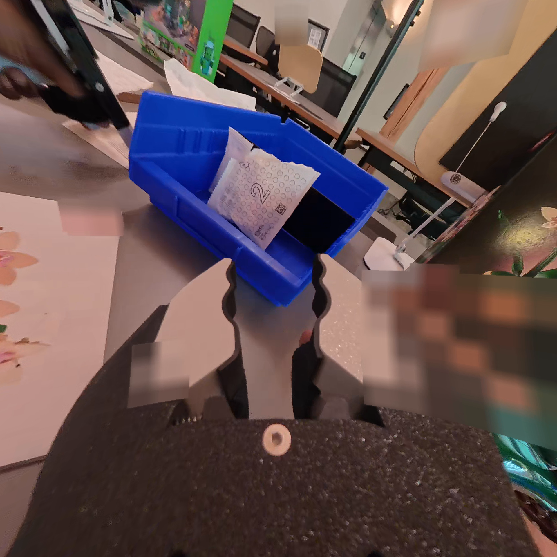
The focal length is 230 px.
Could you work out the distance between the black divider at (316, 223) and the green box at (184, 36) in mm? about 681 millimeters
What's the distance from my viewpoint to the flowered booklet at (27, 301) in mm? about 149 millimeters
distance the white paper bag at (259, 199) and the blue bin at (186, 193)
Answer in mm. about 88 millimeters
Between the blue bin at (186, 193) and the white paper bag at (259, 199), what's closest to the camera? the blue bin
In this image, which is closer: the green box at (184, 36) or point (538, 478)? point (538, 478)
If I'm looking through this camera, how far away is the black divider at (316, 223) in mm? about 313 millimeters
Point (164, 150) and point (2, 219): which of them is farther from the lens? point (164, 150)
